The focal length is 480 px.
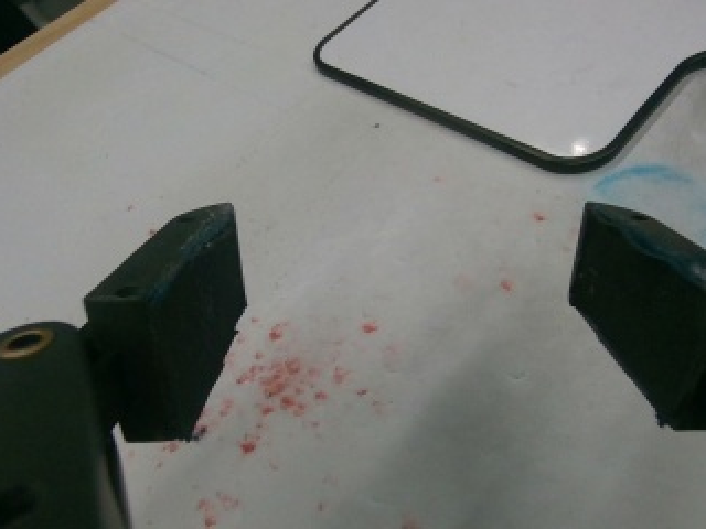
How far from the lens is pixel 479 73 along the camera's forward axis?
0.20 metres

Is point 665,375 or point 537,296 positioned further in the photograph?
point 537,296

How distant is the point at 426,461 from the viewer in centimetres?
12.7

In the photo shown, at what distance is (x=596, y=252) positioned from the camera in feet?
0.31

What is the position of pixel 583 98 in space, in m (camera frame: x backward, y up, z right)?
(-0.178, 0.064, 0.089)

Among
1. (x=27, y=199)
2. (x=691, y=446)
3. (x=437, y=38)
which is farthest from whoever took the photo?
(x=27, y=199)

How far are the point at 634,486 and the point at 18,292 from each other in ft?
0.77

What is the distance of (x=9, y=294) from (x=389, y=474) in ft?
0.59

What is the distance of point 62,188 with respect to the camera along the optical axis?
24.4 centimetres

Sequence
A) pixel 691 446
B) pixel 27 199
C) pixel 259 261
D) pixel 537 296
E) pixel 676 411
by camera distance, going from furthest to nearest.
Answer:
pixel 27 199
pixel 259 261
pixel 537 296
pixel 691 446
pixel 676 411

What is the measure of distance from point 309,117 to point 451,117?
0.221ft

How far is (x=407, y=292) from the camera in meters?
0.16

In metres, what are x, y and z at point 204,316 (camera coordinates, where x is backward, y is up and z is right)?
(-0.089, -0.009, -0.027)

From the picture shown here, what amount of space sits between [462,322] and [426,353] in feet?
0.05

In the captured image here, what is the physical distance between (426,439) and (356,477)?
22 mm

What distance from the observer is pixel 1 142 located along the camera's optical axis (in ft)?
0.94

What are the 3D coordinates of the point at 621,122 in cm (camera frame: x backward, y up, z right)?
(-16.8, 5.2, 9.8)

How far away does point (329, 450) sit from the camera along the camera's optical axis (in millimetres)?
136

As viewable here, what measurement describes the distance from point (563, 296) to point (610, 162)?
0.06m

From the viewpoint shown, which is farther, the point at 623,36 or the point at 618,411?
the point at 623,36

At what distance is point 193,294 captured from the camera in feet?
0.28

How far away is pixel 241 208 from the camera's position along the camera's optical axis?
0.20 metres
